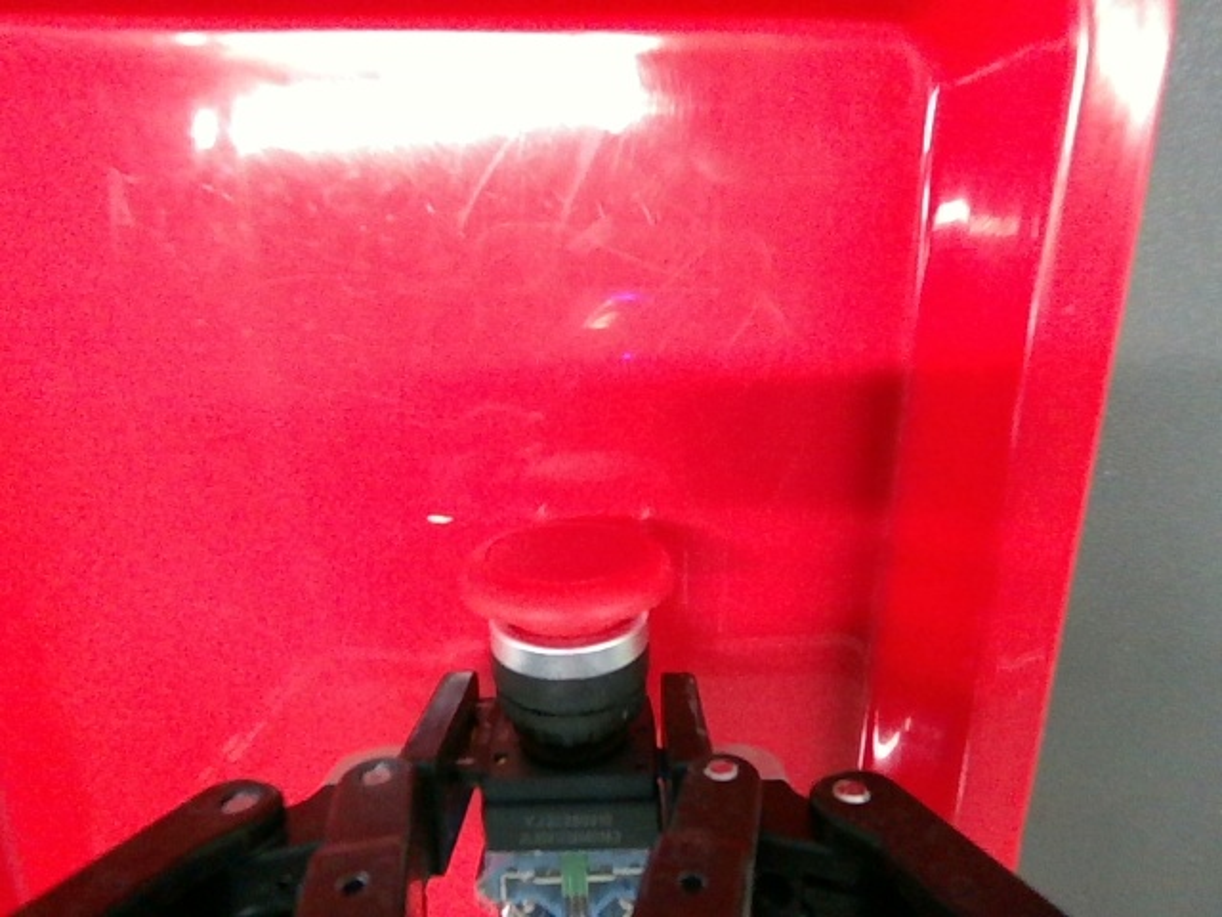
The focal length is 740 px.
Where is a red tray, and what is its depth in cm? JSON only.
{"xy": [367, 300], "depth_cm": 15.1}
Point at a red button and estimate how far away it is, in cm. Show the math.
Location: (566, 577)
Edges: (464, 577), (673, 577)
Span in pixels = 673 − 464 = 209 px
Real span ≈ 3.8 cm
Depth = focal length × real span ÷ span in pixels = 740 × 3.8 ÷ 209 = 13.5 cm
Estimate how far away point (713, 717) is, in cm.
17.5
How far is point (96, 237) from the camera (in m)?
0.15
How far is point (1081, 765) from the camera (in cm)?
17.6
